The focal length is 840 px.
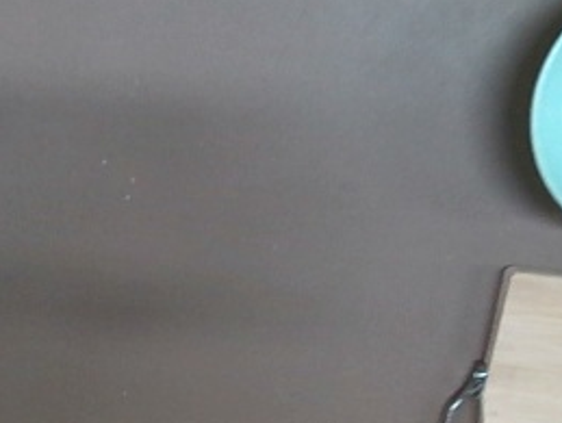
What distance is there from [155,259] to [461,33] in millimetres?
212

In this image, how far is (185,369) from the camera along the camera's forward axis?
1.692 feet

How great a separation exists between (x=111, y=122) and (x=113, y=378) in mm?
159

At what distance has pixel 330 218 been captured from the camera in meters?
0.497

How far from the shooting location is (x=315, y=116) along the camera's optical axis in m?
0.488

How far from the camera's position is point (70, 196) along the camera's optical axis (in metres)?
0.498

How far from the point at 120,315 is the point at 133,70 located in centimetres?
14.6

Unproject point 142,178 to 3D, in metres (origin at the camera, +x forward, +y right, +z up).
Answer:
(0.495, -0.082, 0.018)

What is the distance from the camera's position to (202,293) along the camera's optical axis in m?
0.507

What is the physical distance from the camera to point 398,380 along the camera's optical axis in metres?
0.515

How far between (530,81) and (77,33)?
0.251m

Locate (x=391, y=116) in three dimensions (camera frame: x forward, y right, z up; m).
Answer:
(0.487, 0.060, 0.051)

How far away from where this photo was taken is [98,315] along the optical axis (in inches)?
20.10

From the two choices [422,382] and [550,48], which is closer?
[550,48]

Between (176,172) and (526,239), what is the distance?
205 mm

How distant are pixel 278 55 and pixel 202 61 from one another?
0.042 metres

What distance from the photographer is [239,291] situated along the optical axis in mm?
506

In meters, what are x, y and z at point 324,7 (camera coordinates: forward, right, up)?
(0.477, 0.022, 0.108)

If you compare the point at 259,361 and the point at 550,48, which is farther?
the point at 259,361

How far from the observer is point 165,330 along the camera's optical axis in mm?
511

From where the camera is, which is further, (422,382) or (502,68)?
(422,382)
